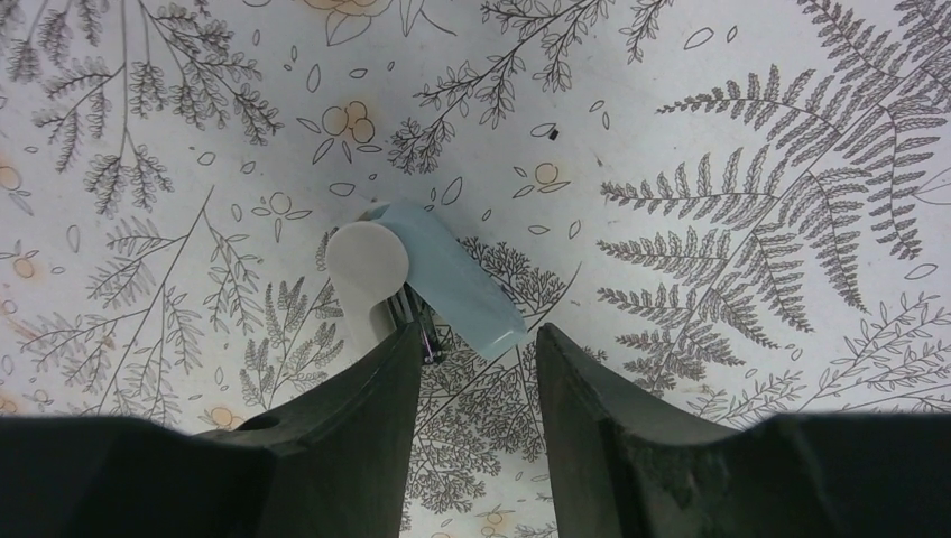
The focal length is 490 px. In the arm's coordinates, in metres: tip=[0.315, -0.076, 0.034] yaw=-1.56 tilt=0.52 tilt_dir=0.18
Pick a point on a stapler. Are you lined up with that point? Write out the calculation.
Stapler: at (407, 275)
Where the gripper would land: (480, 321)
Offset right in the image ≈ -0.022 m
Offset up in the image ≈ 0.016 m
Image right, in the arm's axes = (cos(yaw), sin(yaw)) = (cos(-1.56), sin(-1.56)) = (0.011, -1.000)
Image up, in the arm's axes = (-sin(yaw), cos(yaw)) = (1.000, 0.011)
Move = offset right × image right + offset up × image up = -0.022 × (0.011, -1.000) + 0.016 × (1.000, 0.011) = (0.016, 0.022) m
Goal = tip + move = (0.315, -0.076) + (0.016, 0.022) = (0.331, -0.054) m
Distance to move = √(0.016² + 0.022²) = 0.027 m
Lined up (within 0.02 m)? 0.027 ≥ 0.02, so no
